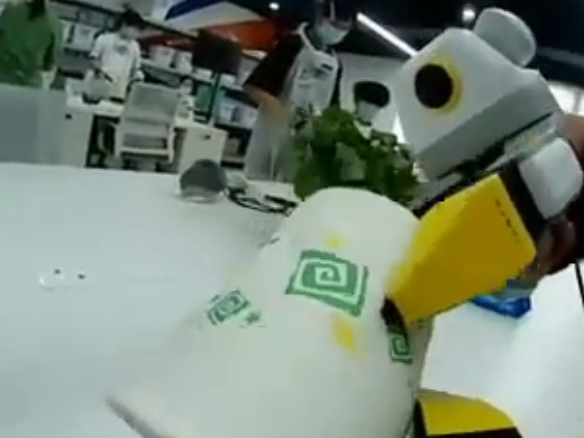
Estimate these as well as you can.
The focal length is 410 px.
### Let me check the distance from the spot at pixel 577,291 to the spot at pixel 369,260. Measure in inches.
48.6 inches

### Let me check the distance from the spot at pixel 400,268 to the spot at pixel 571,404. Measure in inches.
20.9 inches

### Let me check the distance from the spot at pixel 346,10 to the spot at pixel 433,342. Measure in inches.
59.6 inches

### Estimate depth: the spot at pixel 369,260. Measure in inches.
3.8 inches

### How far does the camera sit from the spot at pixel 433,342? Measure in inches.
21.9 inches

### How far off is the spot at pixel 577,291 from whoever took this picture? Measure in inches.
39.1 inches

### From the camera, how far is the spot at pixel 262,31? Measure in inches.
228.4 inches

